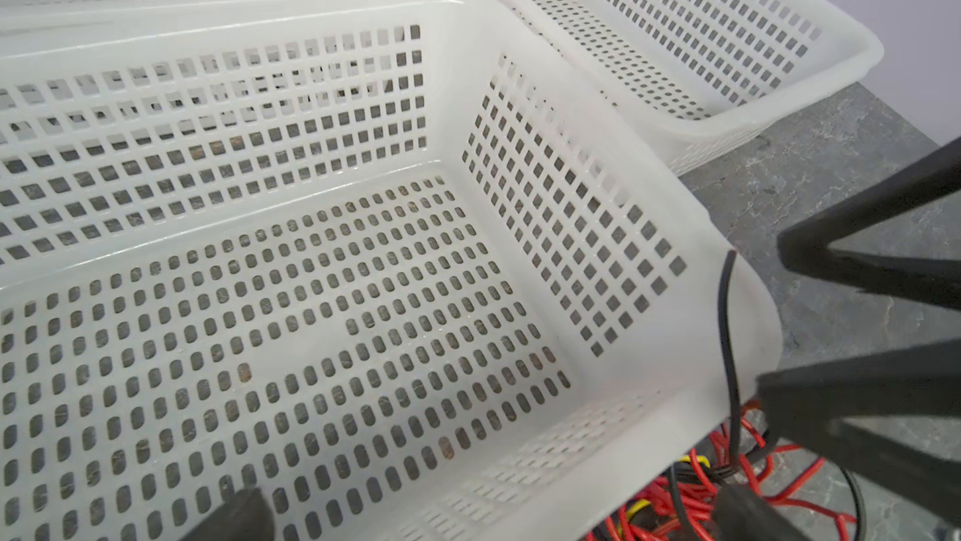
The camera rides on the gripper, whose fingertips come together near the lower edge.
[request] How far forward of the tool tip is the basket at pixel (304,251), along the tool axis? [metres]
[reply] approx. 0.187 metres
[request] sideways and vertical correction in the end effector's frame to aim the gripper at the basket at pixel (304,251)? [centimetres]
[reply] 10.6 centimetres left / 3.1 centimetres down
